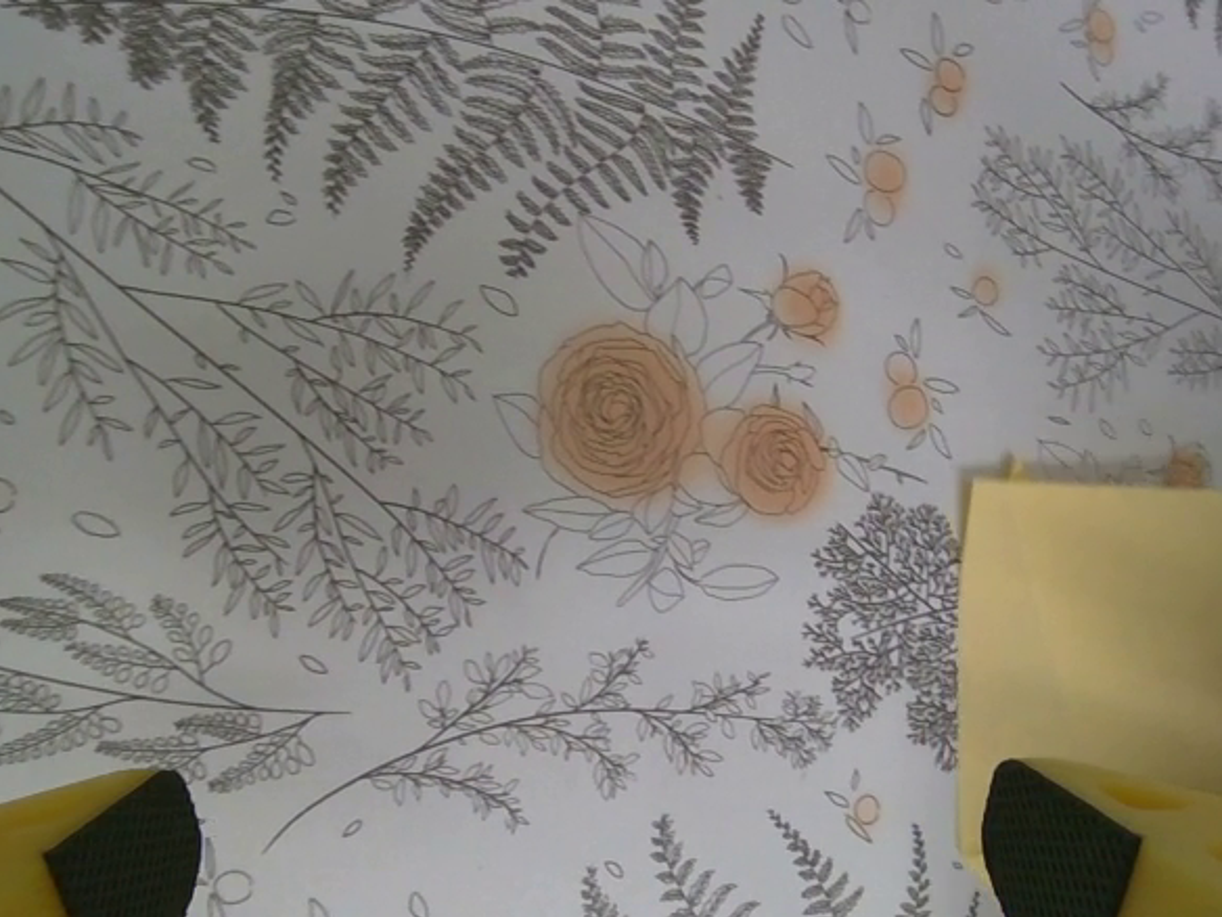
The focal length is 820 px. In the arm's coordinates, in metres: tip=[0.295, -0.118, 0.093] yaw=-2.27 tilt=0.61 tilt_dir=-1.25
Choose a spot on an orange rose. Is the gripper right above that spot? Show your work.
Orange rose: at (622, 403)
Where the gripper would land: (450, 692)
Error right in the picture ≈ 0.039 m
Error up in the picture ≈ 0.062 m
Picture right, in the arm's axes = (cos(yaw), sin(yaw)) = (cos(-2.27), sin(-2.27)) = (-0.644, -0.765)
Picture up, in the arm's axes = (-sin(yaw), cos(yaw)) = (0.765, -0.644)
Move = error right × picture right + error up × picture up = 0.039 × (-0.644, -0.765) + 0.062 × (0.765, -0.644) = (0.022, -0.070) m
New position = tip + move = (0.295, -0.118) + (0.022, -0.070) = (0.317, -0.188) m
Length of the move = √(0.022² + (-0.070)²) = 0.073 m
Lined up (within 0.02 m)? 0.073 ≥ 0.02, so no
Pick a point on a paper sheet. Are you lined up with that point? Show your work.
Paper sheet: at (446, 413)
Where the gripper would land: (450, 692)
Error right in the picture ≈ -0.001 m
Error up in the picture ≈ 0.058 m
Picture right, in the arm's axes = (cos(yaw), sin(yaw)) = (cos(-2.27), sin(-2.27)) = (-0.644, -0.765)
Picture up, in the arm's axes = (-sin(yaw), cos(yaw)) = (0.765, -0.644)
Move = error right × picture right + error up × picture up = -0.001 × (-0.644, -0.765) + 0.058 × (0.765, -0.644) = (0.045, -0.037) m
New position = tip + move = (0.295, -0.118) + (0.045, -0.037) = (0.340, -0.155) m
Length of the move = √(0.045² + (-0.037)²) = 0.058 m
Lined up (within 0.02 m)? 0.058 ≥ 0.02, so no
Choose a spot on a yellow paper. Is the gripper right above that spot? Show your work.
Yellow paper: at (1097, 587)
Where the gripper would land: (450, 692)
Error right in the picture ≈ 0.180 m
Error up in the picture ≈ 0.017 m
Picture right, in the arm's axes = (cos(yaw), sin(yaw)) = (cos(-2.27), sin(-2.27)) = (-0.644, -0.765)
Picture up, in the arm's axes = (-sin(yaw), cos(yaw)) = (0.765, -0.644)
Move = error right × picture right + error up × picture up = 0.180 × (-0.644, -0.765) + 0.017 × (0.765, -0.644) = (-0.103, -0.149) m
New position = tip + move = (0.295, -0.118) + (-0.103, -0.149) = (0.192, -0.267) m
Length of the move = √((-0.103)² + (-0.149)²) = 0.181 m
Lined up (within 0.02 m)? 0.181 ≥ 0.02, so no
